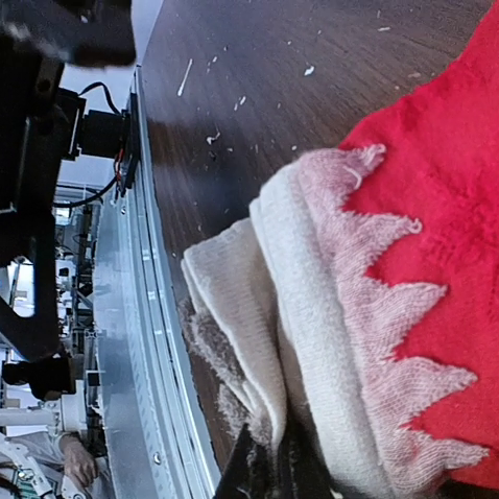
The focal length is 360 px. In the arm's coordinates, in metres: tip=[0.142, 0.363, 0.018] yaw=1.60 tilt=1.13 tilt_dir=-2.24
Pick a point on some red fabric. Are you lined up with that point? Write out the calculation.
Red fabric: pixel (491, 156)
Where the gripper would land, going straight down: (286, 435)
Offset right in the picture ≈ 0.067 m
Offset up in the picture ≈ 0.059 m
Picture right, in the arm's axes = (cos(yaw), sin(yaw)) = (cos(1.60), sin(1.60)) = (-0.029, 1.000)
Picture up, in the arm's axes = (-sin(yaw), cos(yaw)) = (-1.000, -0.029)
Move = offset right * picture right + offset up * picture up = 0.067 * (-0.029, 1.000) + 0.059 * (-1.000, -0.029) = (-0.061, 0.065) m
Target = tip + move = (0.142, 0.363) + (-0.061, 0.065) = (0.081, 0.428) m
Distance to move = sqrt((-0.061)^2 + 0.065^2) = 0.089 m
Lined up (within 0.02 m)? 0.089 >= 0.02, so no
